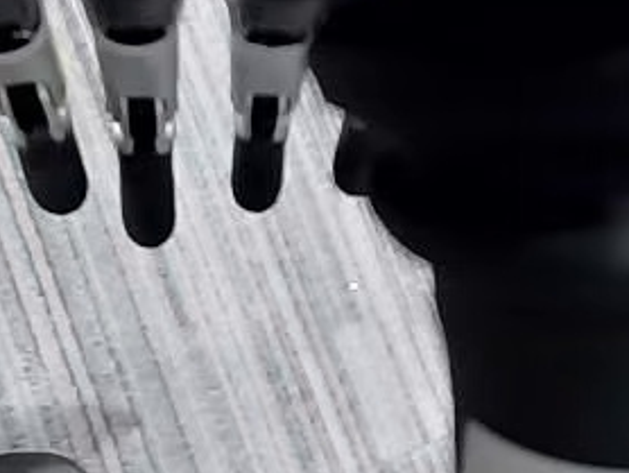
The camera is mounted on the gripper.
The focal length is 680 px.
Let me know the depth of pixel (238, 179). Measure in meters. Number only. 0.19
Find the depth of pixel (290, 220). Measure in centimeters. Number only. 55
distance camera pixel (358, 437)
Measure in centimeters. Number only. 50
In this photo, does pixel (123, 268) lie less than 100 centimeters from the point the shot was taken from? yes
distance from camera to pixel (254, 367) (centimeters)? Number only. 49
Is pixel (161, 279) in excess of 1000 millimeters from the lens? no
